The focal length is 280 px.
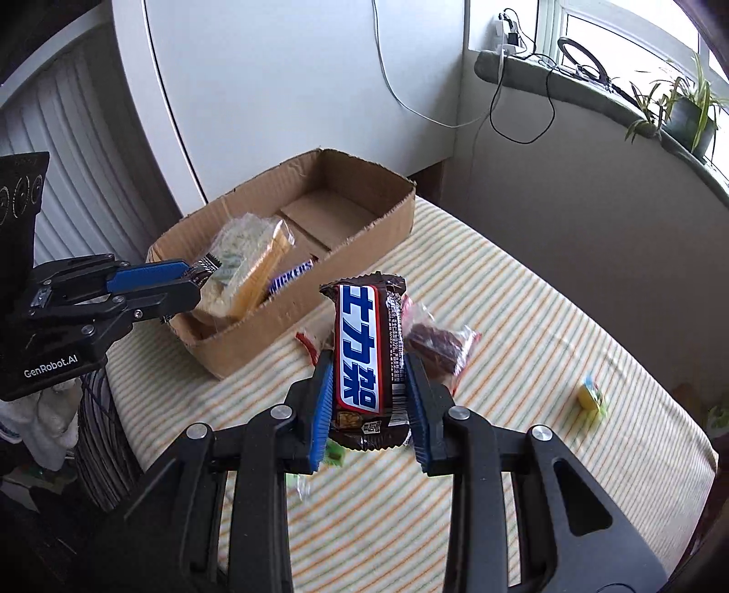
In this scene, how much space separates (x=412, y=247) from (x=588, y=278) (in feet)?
1.758

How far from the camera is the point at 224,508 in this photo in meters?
0.143

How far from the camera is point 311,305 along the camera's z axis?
0.244 metres

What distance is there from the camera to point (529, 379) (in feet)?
0.665

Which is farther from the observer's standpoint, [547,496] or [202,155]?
[202,155]

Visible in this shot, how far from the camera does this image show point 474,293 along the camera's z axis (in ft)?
0.851

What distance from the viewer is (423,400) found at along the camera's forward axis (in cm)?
8.5

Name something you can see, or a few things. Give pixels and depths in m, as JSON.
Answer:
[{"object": "brown chocolate bar", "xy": [365, 356], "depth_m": 0.107}, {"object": "small yellow candy", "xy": [590, 395], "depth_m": 0.165}, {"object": "brownie pack", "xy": [433, 347], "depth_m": 0.196}, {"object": "box", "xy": [392, 219], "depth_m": 0.251}]

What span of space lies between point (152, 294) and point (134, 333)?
0.674 ft

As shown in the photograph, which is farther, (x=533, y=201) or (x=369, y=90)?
(x=533, y=201)

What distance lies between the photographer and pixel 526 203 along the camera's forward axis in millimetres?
573

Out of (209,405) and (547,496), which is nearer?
(547,496)

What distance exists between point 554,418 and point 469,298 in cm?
13.9

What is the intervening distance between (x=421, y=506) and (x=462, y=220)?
29.82 inches

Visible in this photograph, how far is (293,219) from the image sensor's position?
331mm

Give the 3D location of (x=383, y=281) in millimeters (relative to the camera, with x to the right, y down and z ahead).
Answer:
(8, -3, 127)

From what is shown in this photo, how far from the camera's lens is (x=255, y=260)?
0.225 m

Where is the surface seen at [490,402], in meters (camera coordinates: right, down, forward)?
(0.099, 0.091, 0.196)
